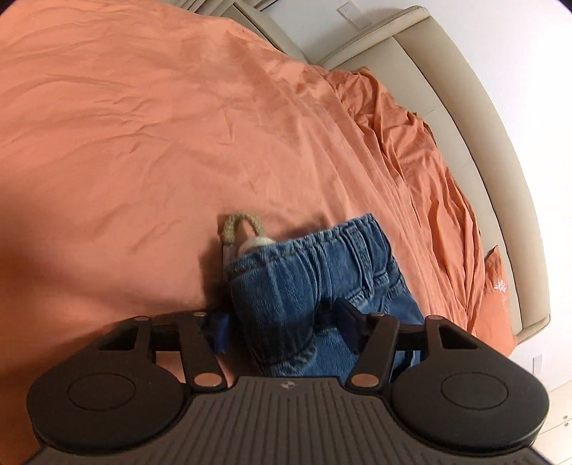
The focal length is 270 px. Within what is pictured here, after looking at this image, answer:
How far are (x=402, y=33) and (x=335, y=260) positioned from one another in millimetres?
1211

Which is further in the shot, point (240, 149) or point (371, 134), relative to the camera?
point (371, 134)

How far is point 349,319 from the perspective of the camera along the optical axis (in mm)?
109

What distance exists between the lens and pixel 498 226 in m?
0.973

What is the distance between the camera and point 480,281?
31.47 inches

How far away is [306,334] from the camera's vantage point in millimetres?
118

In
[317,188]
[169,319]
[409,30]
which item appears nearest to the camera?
[169,319]

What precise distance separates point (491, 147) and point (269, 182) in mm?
1219

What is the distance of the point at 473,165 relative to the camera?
92.2 centimetres

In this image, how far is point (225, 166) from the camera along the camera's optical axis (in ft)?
0.409

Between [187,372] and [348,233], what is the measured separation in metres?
0.121

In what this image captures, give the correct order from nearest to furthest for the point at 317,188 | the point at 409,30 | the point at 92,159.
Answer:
the point at 92,159
the point at 317,188
the point at 409,30

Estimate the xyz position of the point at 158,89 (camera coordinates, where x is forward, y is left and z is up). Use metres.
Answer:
(0.104, 0.063, 0.072)

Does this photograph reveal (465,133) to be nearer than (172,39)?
No

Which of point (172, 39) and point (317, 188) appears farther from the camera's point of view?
point (317, 188)

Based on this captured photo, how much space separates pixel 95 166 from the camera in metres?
0.068

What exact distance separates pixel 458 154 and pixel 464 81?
34.3 centimetres

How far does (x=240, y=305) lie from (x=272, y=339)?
2.1 cm

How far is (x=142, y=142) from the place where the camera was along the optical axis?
88 millimetres

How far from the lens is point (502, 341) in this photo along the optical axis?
3.104 ft

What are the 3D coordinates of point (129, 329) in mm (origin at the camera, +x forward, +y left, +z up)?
(76, 55, -32)

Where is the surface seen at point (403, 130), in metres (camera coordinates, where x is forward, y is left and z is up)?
(0.720, -0.362, 0.333)

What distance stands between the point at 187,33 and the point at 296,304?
7.90 inches
